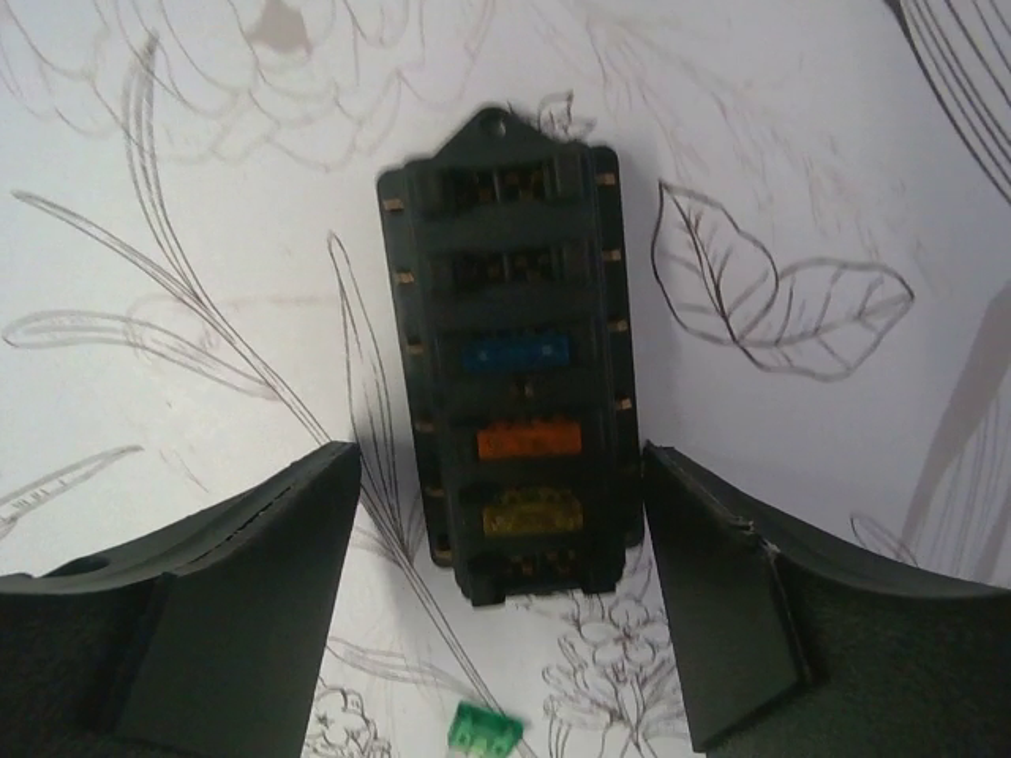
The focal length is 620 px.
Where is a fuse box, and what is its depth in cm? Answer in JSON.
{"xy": [503, 236], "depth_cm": 12.3}
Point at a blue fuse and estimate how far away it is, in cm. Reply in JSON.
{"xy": [531, 351], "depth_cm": 12.6}
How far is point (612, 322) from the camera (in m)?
0.132
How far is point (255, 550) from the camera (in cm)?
8.7
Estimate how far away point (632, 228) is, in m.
0.142
